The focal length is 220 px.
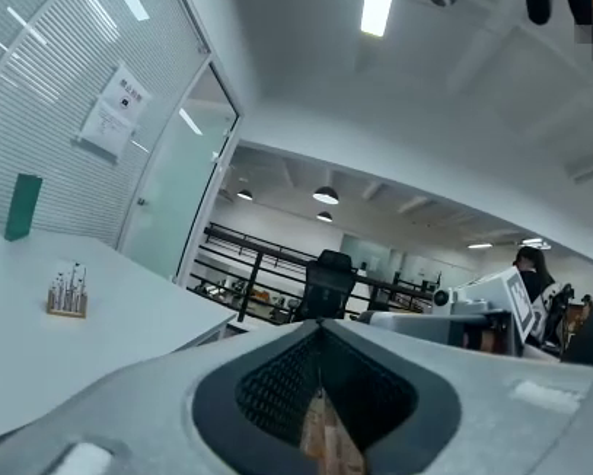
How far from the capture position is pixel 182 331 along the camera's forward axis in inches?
25.42

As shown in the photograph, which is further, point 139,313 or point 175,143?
point 175,143

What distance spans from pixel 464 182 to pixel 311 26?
2.647 metres

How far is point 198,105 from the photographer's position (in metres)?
1.719

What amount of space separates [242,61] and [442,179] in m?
2.653

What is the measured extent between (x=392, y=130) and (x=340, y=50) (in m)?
1.206

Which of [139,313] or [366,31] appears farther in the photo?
[366,31]

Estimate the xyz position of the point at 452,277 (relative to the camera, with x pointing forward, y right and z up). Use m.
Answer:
(4.287, 3.504, -0.999)

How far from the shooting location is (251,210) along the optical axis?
4.723m

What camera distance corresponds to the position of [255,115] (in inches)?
99.85

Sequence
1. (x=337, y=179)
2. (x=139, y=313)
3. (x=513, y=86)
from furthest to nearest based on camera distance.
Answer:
(x=337, y=179) → (x=513, y=86) → (x=139, y=313)

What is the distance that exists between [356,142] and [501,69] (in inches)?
83.36

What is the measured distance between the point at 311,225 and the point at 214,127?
287.6 centimetres

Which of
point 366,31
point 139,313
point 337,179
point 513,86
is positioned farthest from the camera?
point 337,179

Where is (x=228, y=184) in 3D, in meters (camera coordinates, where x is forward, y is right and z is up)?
(4.752, -1.538, 1.159)

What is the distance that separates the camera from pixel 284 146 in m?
2.468

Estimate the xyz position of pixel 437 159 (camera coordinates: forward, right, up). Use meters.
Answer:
(2.260, 1.728, 0.940)

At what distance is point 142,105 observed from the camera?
1128mm

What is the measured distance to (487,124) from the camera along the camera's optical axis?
7.182 ft

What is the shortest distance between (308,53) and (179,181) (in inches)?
87.12

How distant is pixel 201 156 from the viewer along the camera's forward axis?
2083mm

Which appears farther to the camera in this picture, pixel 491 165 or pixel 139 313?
pixel 491 165

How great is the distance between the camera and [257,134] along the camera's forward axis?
98.80 inches
